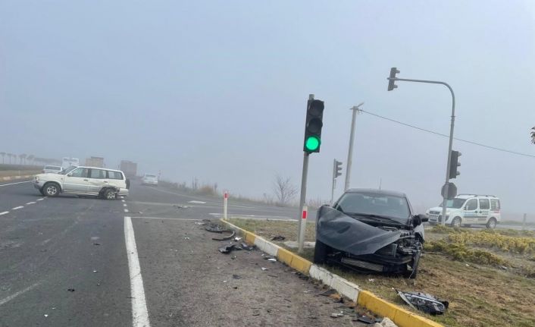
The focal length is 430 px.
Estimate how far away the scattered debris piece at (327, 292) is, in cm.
660.5
